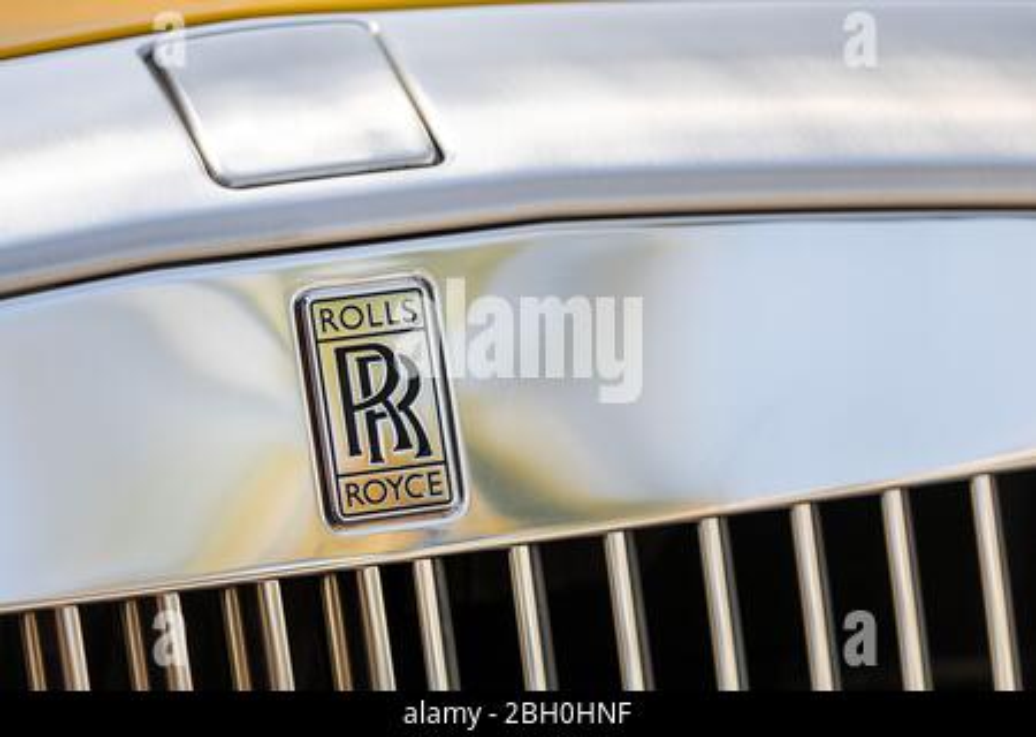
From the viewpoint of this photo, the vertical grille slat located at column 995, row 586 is 731 mm away.
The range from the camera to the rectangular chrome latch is 765 mm.
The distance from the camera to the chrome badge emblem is 709 mm.
